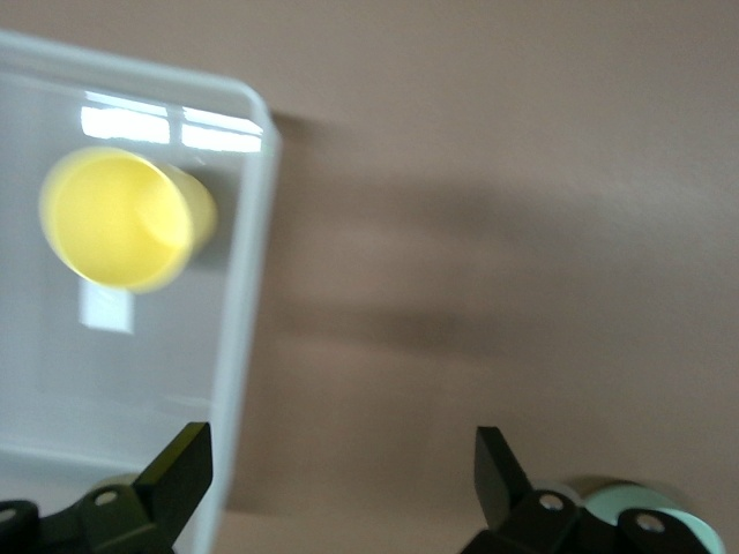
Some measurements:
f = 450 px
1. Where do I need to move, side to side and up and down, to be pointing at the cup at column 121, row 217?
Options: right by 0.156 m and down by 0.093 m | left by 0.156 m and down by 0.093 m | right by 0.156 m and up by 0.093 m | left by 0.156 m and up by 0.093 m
left by 0.156 m and up by 0.093 m
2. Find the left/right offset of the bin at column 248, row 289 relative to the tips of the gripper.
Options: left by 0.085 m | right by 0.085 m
left by 0.085 m
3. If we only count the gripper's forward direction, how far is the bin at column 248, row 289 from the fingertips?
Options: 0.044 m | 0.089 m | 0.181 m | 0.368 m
0.181 m
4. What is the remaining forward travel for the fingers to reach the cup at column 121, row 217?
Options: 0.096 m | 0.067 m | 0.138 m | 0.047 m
0.138 m
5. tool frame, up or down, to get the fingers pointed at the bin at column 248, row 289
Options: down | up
up
